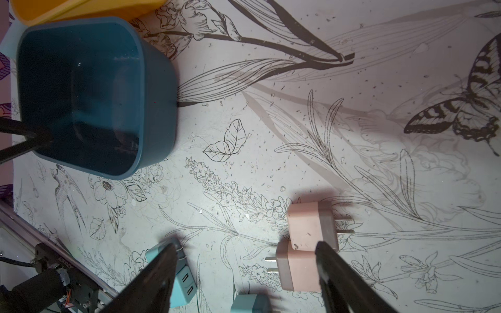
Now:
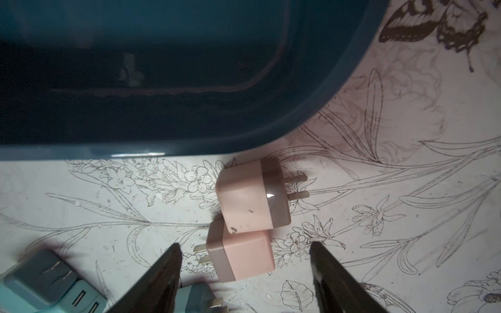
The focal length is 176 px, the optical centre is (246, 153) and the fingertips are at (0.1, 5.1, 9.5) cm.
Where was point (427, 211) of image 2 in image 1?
[488, 278]
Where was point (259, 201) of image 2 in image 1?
[315, 228]
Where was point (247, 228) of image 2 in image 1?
[305, 247]
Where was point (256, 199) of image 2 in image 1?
[313, 226]
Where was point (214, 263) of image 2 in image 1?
[280, 271]
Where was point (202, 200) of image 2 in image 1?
[274, 224]
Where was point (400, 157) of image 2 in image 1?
[441, 217]
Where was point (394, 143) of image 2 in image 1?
[432, 205]
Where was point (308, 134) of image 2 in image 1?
[354, 188]
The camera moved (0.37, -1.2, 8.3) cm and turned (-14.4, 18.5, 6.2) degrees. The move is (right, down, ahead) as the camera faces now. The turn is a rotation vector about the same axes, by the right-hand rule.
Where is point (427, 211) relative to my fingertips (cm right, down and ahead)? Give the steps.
Match in image 1: (488, 278)
Lens distortion: small
With the camera's turn undone = (488, 278) rotated by (14.4, -18.5, -6.2) degrees = (364, 183)
Disparity in x = 364 - 427 = -63 px
Pixels from centre = 364 - 246 = 118 px
Depth = (focal length * move right - pixels from centre * move ahead) / disparity = (176 * 0.37 - 118 * 8.3) / (-63) = (65.12 - 979.4) / (-63) = -914.28 / (-63) = 14.5 cm
Right of the camera ≈ 14.9 cm
Down from the camera ≈ 4.4 cm
Offset = (right, down, depth) - fingertips = (14.9, 4.4, 14.5) - (0.1, 5.1, 9.5) = (14.8, -0.7, 5.0) cm
Between the fingers? no
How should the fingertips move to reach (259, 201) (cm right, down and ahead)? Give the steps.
Match in image 1: (315, 228)
Lens distortion: small, but non-square pixels can throw off triangulation
Estimated depth ≈ 11.4 cm
Right of the camera ≈ 0.8 cm
Down from the camera ≈ 2.9 cm
Offset = (right, down, depth) - fingertips = (0.8, 2.9, 11.4) - (0.1, 5.1, 9.5) = (0.7, -2.2, 1.9) cm
Between the fingers? no
